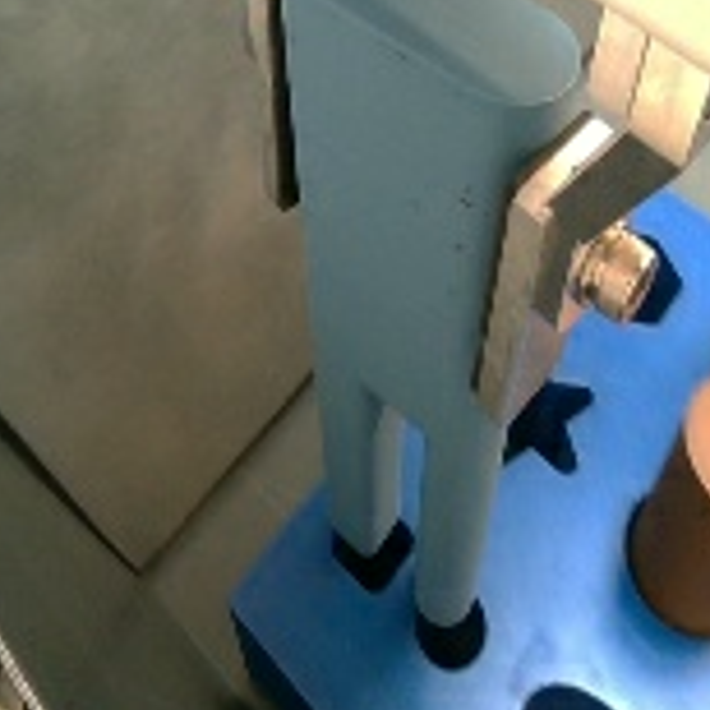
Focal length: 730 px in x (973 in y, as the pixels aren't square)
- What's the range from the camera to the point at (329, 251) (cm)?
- About 16.4 centimetres from the camera.
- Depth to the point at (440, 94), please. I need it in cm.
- Approximately 11.6 centimetres.
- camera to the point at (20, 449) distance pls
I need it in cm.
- Its depth is about 26.4 centimetres.
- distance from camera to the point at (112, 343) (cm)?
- That's 28.4 centimetres.
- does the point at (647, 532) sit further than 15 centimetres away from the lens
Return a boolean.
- True
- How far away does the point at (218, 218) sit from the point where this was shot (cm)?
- Somewhere near 31.0 centimetres.
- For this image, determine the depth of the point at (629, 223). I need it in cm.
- That's 31.2 centimetres.
